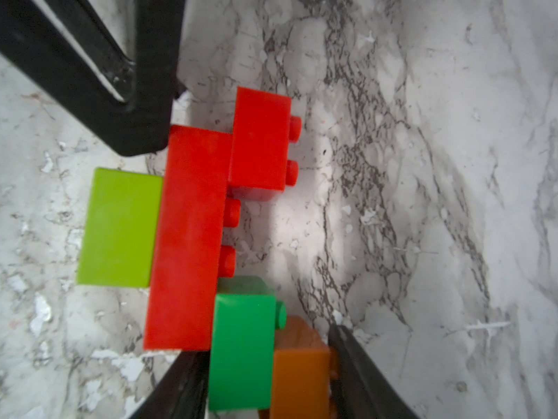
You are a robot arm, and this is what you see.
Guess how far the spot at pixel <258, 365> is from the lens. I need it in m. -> 0.072
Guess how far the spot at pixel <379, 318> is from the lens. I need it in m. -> 0.119
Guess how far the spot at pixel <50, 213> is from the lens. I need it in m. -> 0.087
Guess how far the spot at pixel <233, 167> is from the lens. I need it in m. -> 0.077
